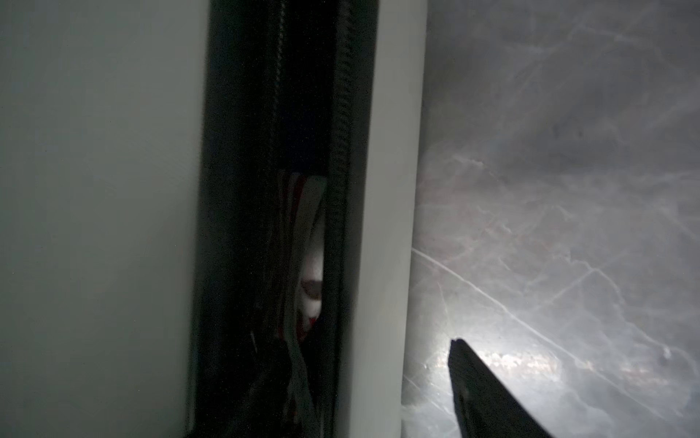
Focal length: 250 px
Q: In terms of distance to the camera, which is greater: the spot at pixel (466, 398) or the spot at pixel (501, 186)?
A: The spot at pixel (501, 186) is more distant.
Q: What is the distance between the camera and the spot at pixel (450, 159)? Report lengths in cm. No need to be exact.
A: Approximately 16 cm.
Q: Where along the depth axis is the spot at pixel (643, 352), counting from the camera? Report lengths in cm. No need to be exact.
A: It's about 12 cm away.
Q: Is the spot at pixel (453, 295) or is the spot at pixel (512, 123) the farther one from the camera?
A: Farther: the spot at pixel (453, 295)
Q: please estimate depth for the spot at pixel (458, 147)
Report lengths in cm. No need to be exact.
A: 15 cm.
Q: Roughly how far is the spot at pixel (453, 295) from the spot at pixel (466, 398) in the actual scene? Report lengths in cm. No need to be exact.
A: Straight line: 10 cm.
